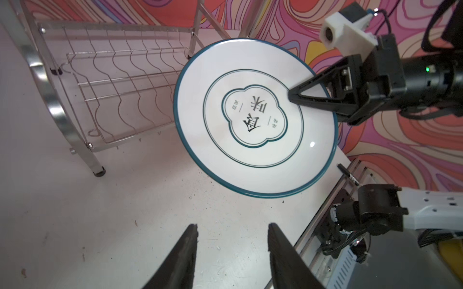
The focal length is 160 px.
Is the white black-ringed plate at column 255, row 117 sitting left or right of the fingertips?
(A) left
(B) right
B
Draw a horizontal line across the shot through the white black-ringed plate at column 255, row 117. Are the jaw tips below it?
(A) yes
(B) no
A
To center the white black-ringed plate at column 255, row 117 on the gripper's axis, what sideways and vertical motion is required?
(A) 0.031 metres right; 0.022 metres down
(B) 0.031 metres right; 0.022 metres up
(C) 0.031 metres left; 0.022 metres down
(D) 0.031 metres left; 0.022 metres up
B
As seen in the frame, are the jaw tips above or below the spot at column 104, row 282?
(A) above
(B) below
A
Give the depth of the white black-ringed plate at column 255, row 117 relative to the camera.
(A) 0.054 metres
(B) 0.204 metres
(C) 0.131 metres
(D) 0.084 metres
B
